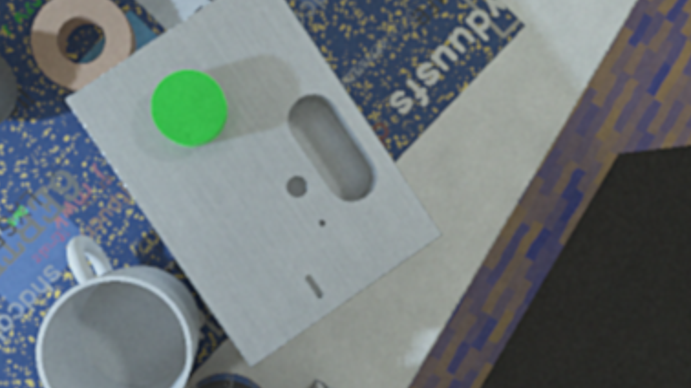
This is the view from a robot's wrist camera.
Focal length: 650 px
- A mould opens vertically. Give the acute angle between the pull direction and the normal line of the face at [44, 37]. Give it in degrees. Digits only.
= 0
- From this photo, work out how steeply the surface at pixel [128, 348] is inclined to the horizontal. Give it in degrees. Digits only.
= 0
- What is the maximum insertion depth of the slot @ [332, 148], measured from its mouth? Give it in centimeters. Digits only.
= 3.1
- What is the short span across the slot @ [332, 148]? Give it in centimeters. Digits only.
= 3.1
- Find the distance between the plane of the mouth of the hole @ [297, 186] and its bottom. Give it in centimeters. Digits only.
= 1.7
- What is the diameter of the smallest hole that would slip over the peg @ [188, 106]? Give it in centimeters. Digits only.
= 4.2
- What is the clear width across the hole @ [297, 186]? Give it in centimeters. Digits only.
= 1.3
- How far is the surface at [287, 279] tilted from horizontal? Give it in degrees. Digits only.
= 0
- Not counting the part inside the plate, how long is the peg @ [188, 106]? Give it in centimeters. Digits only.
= 1.9
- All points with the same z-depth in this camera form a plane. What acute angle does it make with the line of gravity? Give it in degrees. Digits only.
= 83
